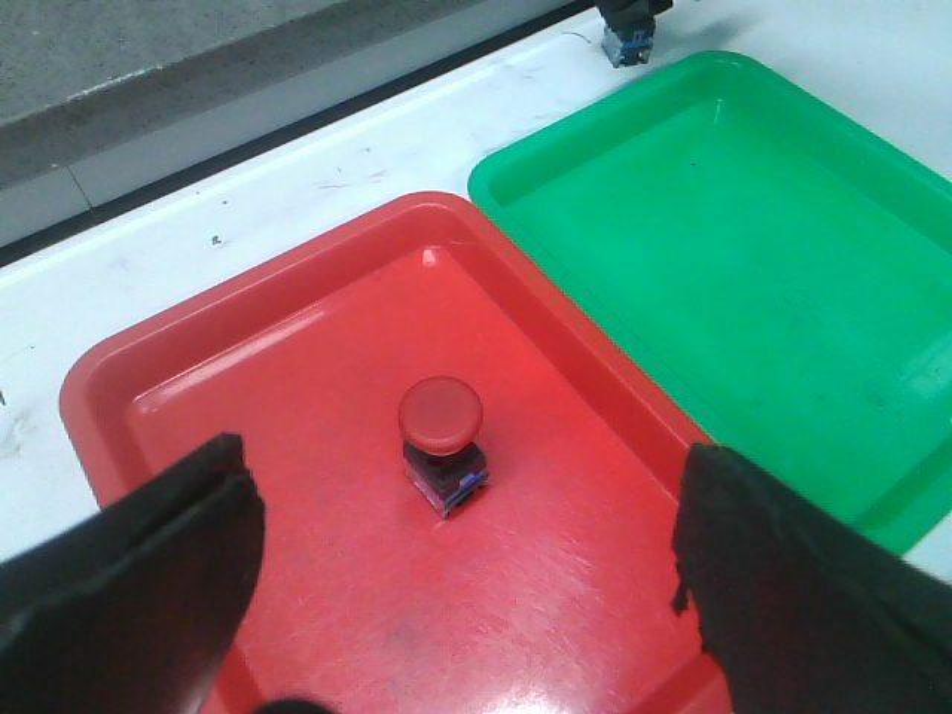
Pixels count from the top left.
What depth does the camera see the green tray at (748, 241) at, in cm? About 48.2 centimetres from the camera.
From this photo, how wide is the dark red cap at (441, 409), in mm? About 36 millimetres.
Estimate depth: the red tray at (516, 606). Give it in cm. Its depth is about 34.6 centimetres.
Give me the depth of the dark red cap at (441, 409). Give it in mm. 319 millimetres or so.
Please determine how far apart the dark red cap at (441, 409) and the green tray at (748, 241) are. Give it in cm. I'd say 27.0 centimetres.
